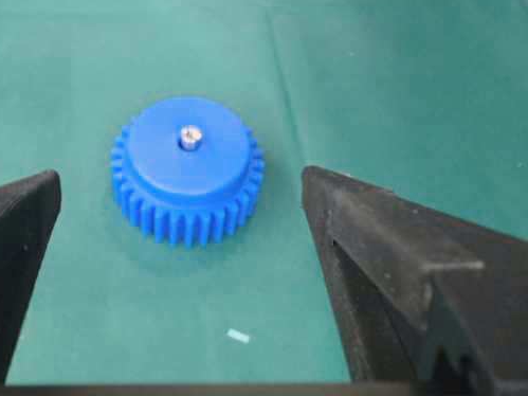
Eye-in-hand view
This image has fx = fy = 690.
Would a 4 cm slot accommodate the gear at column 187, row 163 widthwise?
No
